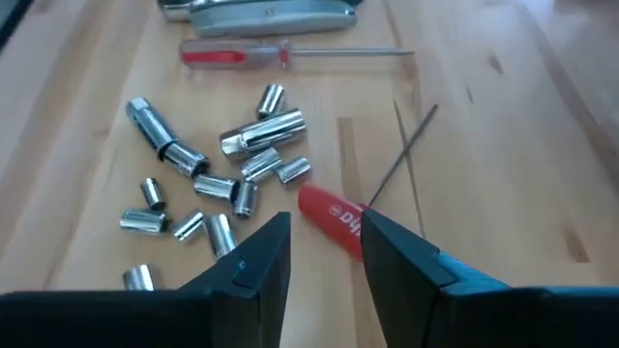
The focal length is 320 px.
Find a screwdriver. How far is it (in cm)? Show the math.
Position in the image: (205, 53)
Endpoints: (180, 53), (378, 56)
Apparent size = sqrt((378 - 180)^2 + (56 - 53)^2) = 198 px
Real size: about 16.2 cm
Depth = focal length * real size / apparent size = 320 * 16.2 / 198 = 26.2 cm
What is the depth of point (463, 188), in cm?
19.7
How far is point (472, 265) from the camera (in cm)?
17.5
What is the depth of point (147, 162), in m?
0.226
